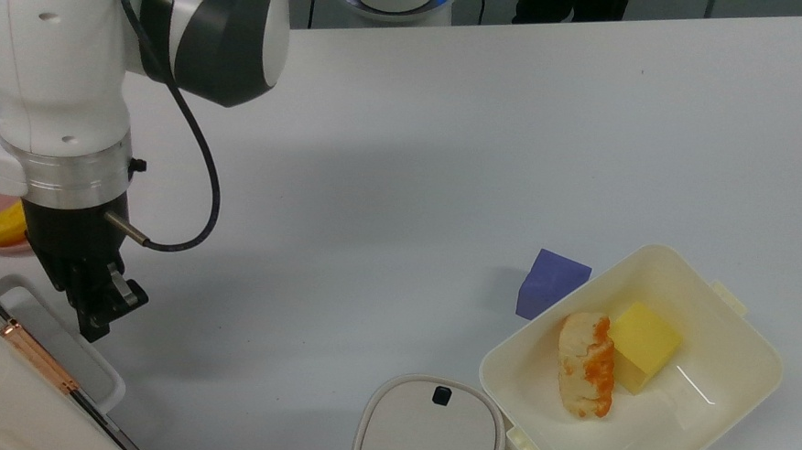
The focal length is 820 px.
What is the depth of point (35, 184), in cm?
56.4
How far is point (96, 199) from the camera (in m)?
0.585
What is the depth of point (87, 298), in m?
0.679
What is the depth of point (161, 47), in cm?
56.7
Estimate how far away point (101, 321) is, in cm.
68.8
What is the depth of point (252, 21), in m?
0.562
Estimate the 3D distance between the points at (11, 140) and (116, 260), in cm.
12.8
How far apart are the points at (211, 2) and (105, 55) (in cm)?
8.2
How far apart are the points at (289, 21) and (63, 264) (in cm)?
27.3
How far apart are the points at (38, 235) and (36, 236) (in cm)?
0.5
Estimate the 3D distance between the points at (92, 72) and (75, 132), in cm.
4.6
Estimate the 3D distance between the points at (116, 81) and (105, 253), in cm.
15.0
